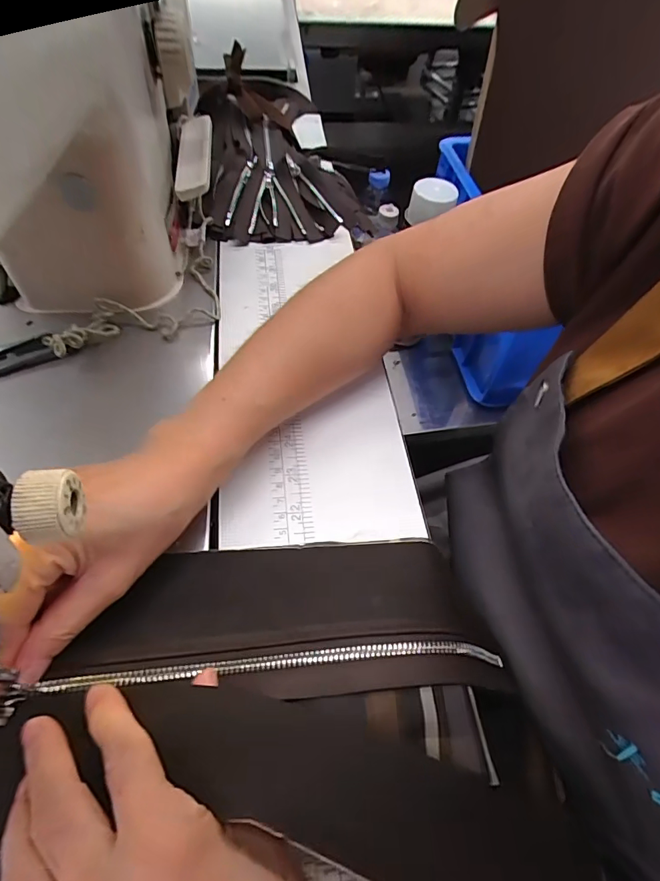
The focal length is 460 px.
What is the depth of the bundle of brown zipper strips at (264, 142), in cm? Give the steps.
Endpoints: (236, 41), (237, 244)
Actual size ≈ 20.1 cm
Size in pixels = √((237 − 236)² + (244 − 41)²) = 203 px
Distance from the camera = focal length × actual size ÷ size in pixels = 460 × 20.1 ÷ 203 = 45.5 cm
